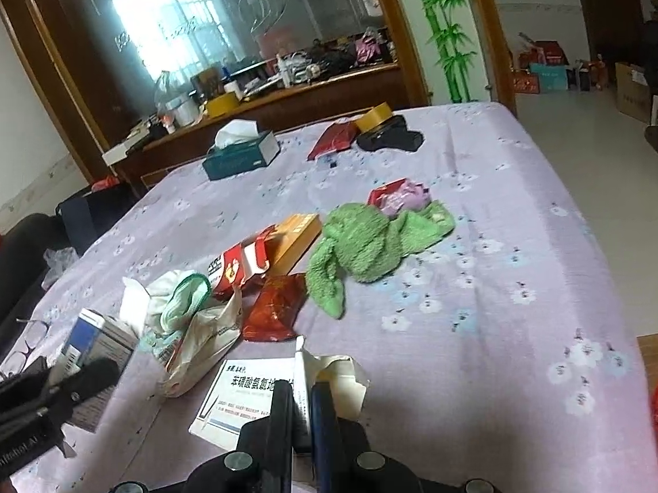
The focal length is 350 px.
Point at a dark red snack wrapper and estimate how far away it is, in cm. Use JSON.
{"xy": [278, 304], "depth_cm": 29.8}
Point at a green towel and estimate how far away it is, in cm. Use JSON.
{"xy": [364, 242], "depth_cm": 27.2}
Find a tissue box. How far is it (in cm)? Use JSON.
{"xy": [233, 160], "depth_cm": 67.7}
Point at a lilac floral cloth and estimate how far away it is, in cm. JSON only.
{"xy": [498, 354], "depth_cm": 21.1}
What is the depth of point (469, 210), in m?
0.340
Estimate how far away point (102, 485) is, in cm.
24.3
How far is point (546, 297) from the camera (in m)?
0.225
